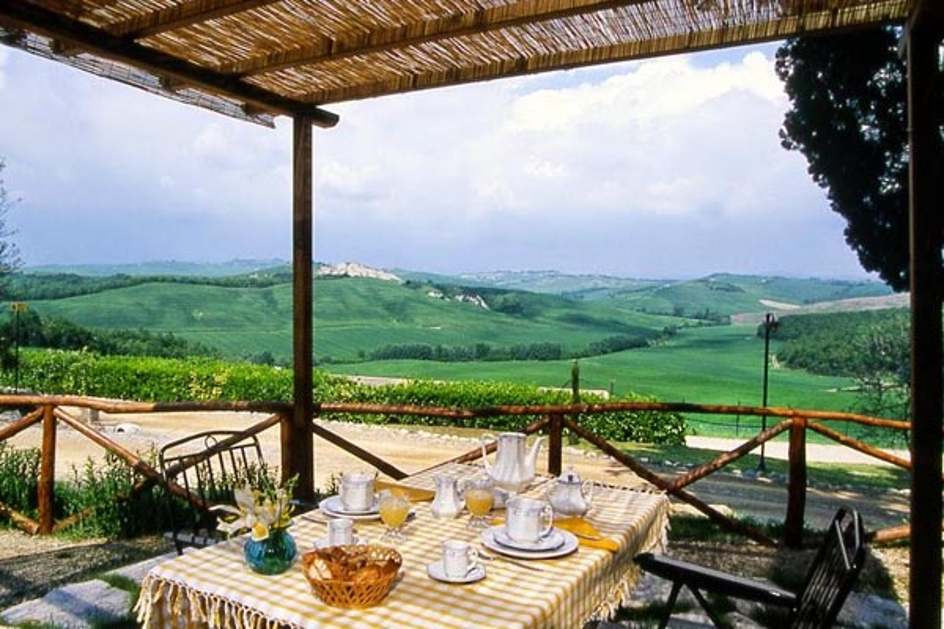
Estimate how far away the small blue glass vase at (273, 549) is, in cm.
173.1
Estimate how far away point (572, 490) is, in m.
2.314
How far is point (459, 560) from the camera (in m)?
1.720
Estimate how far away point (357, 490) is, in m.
2.252
